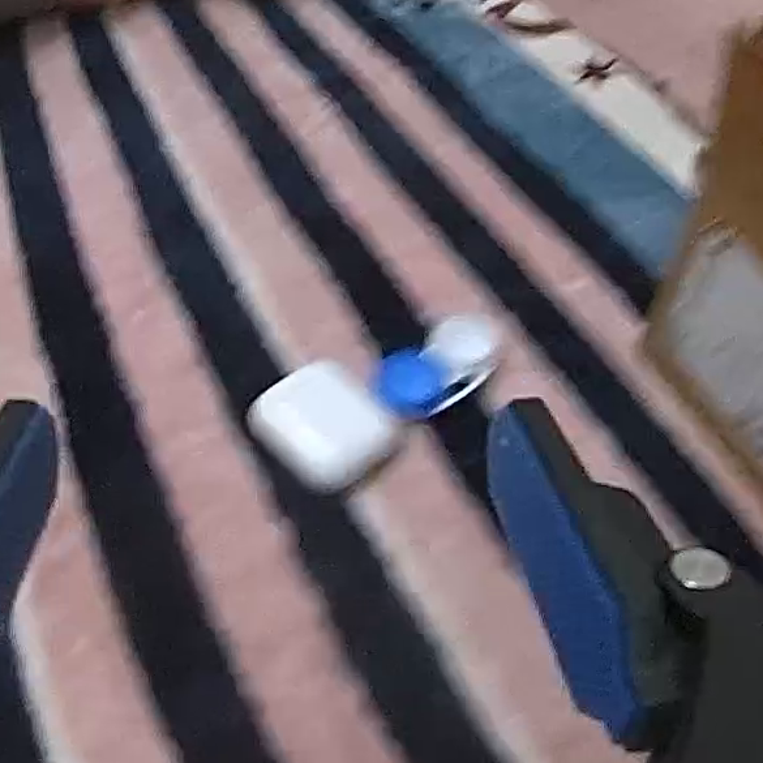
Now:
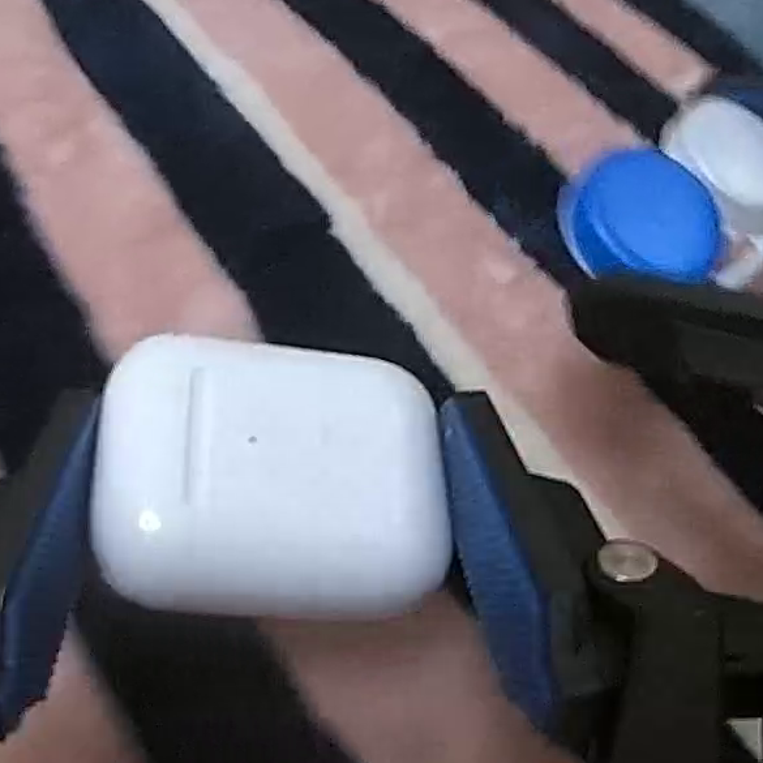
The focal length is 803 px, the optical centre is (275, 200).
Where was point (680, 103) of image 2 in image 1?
[560, 301]
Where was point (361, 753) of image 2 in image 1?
[240, 650]
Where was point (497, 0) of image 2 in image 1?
[447, 223]
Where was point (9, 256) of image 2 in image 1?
[103, 374]
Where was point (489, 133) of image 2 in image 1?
[409, 322]
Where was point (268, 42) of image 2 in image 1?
[279, 253]
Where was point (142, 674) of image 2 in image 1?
[136, 592]
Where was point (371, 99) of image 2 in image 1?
[335, 296]
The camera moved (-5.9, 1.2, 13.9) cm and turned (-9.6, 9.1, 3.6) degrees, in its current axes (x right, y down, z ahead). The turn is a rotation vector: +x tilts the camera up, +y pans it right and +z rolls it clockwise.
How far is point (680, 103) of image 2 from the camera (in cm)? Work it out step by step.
Same point in image 1: (560, 301)
Lens distortion: too large to triangulate
Depth by eye ~ 24.8 cm
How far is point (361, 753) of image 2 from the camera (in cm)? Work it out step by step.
Same point in image 1: (240, 650)
Lens distortion: too large to triangulate
Depth by eye ~ 11.9 cm
